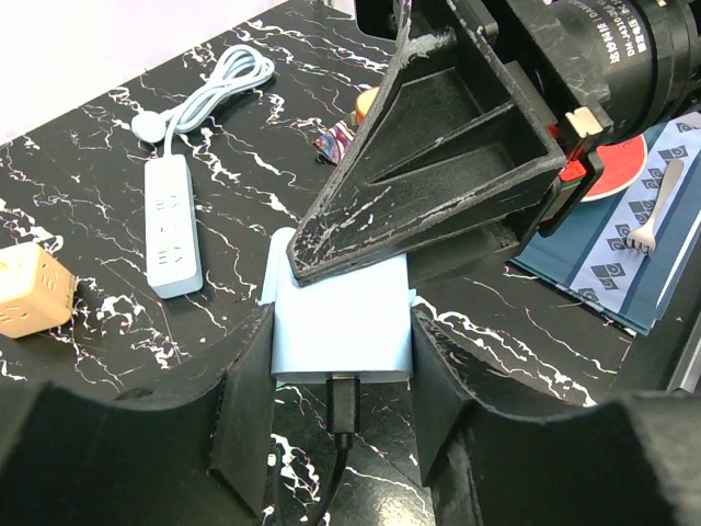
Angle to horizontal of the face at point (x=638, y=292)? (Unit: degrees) 7°
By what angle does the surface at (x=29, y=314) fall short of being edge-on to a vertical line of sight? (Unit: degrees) 1°
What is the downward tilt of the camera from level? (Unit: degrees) 54°
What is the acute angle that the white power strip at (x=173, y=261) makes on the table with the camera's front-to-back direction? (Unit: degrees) 15°
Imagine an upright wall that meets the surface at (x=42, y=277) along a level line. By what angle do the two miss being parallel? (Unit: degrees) 5°
